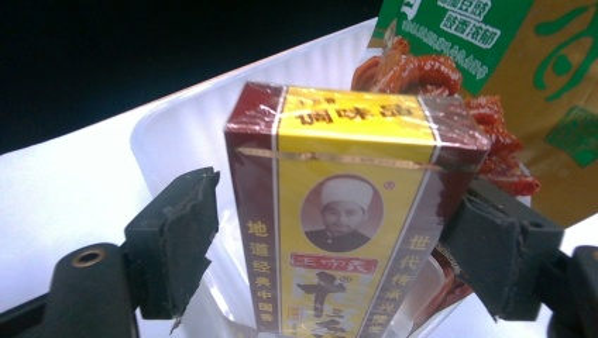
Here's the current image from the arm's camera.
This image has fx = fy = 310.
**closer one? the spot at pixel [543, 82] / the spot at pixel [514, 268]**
spot at pixel [514, 268]

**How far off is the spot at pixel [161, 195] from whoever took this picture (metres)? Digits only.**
0.080

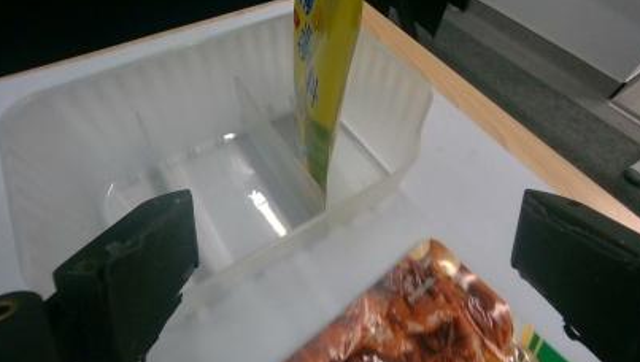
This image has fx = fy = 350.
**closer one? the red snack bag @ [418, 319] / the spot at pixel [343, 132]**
red snack bag @ [418, 319]

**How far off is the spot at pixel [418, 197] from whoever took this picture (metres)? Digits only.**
0.280

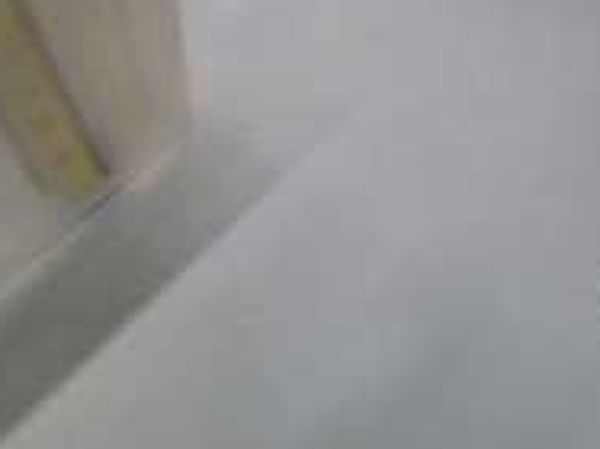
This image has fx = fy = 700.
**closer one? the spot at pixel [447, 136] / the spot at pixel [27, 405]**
spot at pixel [27, 405]

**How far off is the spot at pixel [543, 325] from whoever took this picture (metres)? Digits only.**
0.177

